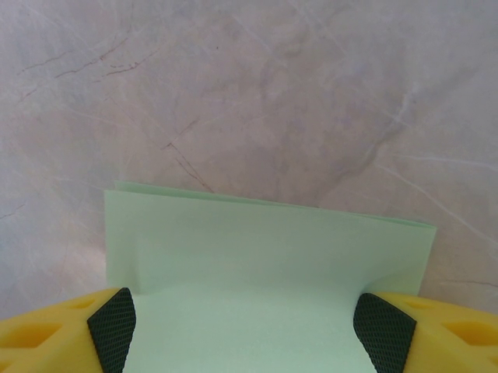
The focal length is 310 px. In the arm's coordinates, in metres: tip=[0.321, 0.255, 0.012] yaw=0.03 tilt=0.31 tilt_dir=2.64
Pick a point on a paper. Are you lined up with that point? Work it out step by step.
Paper: pixel (244, 285)
Where the gripper would land: (254, 291)
Error right in the picture ~ -0.003 m
Error up in the picture ~ 0.001 m
Picture right, in the arm's axes = (cos(yaw), sin(yaw)) = (cos(0.03), sin(0.03)) = (1.000, 0.030)
Picture up, in the arm's axes = (-sin(yaw), cos(yaw)) = (-0.030, 1.000)
Move = error right * picture right + error up * picture up = -0.003 * (1.000, 0.030) + 0.001 * (-0.030, 1.000) = (-0.003, 0.001) m
Goal = tip + move = (0.321, 0.255) + (-0.003, 0.001) = (0.318, 0.256) m
Distance to move = sqrt((-0.003)**2 + 0.001**2) = 0.003 m
Lined up (within 0.02 m)? 0.003 < 0.02, so yes
